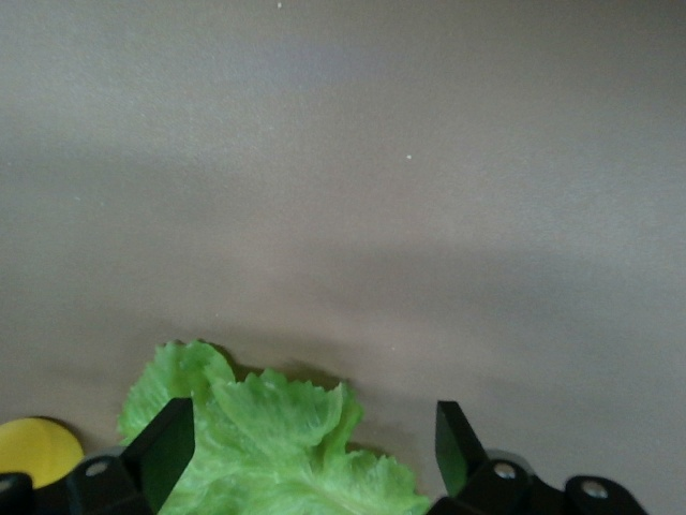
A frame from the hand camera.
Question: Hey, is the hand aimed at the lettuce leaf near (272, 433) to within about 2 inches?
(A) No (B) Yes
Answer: (B)

